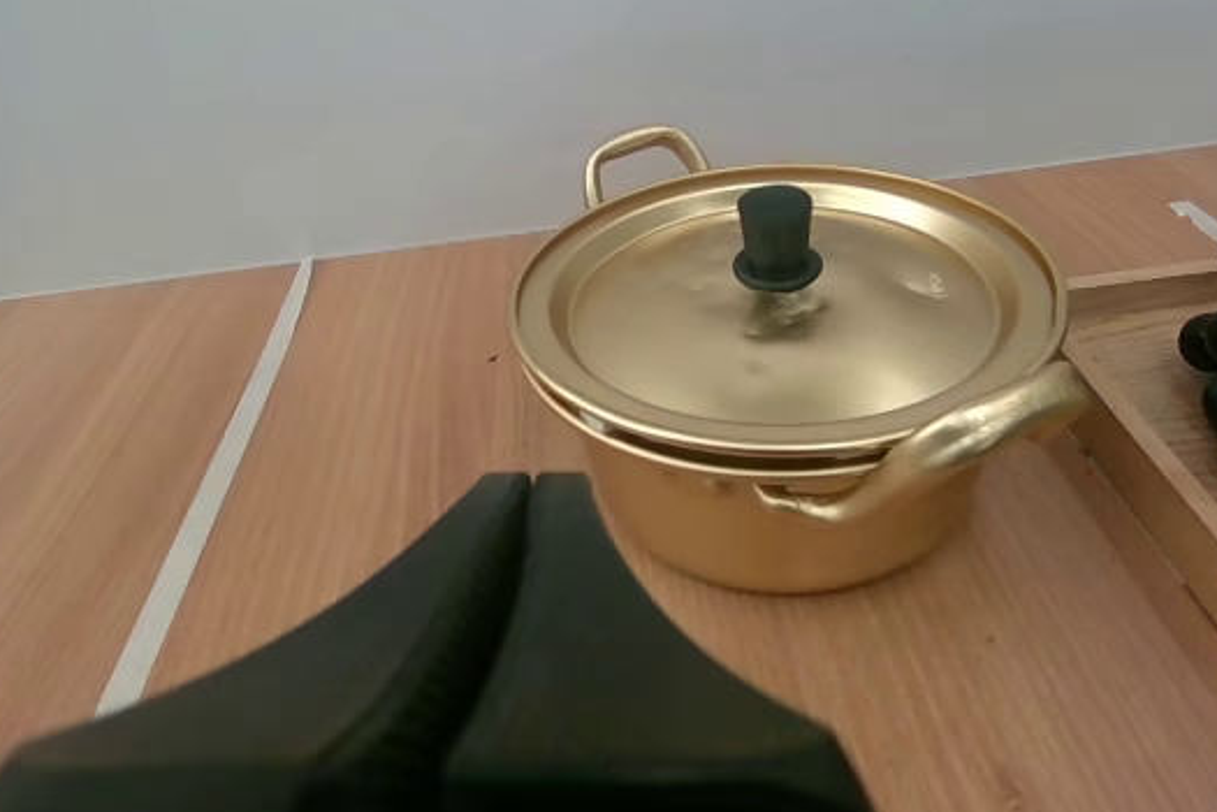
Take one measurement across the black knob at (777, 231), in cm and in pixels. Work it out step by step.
Physical size ≈ 3.2 cm
Edges: (777, 186), (777, 291)
Size in the image = 291 − 186 = 105 px
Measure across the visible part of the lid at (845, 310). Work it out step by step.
Physical size ≈ 16.4 cm
Edges: (513, 310), (1065, 310)
Size in the image = 1065 − 513 = 552 px
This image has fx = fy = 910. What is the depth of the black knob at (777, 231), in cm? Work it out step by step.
Depth = focal length × physical size / size in the image = 910 × 3.2 / 105 = 27.7 cm
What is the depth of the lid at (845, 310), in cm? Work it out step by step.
Depth = focal length × physical size / size in the image = 910 × 16.4 / 552 = 27.0 cm
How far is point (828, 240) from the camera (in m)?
0.305
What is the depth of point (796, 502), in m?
0.227
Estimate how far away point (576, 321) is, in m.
0.289
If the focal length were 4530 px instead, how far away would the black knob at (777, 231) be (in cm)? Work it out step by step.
Depth = focal length × physical size / size in the image = 4530 × 3.2 / 105 = 138.1 cm
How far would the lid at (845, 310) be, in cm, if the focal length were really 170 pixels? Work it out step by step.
Depth = focal length × physical size / size in the image = 170 × 16.4 / 552 = 5.1 cm
